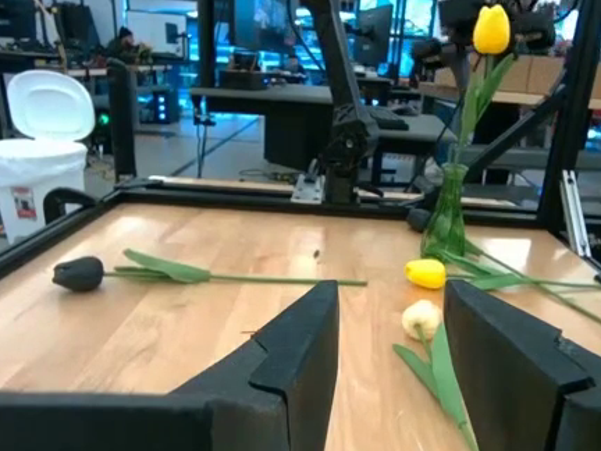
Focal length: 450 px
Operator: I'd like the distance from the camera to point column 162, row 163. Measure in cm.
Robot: 446.6 centimeters
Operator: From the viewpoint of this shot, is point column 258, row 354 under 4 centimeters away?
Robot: no
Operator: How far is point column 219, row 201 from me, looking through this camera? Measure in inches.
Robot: 30.4 inches
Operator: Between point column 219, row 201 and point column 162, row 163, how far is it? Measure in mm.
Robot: 3913 millimeters
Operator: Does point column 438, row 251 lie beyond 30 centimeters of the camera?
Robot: yes
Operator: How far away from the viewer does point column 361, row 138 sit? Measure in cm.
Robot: 70.5 centimeters
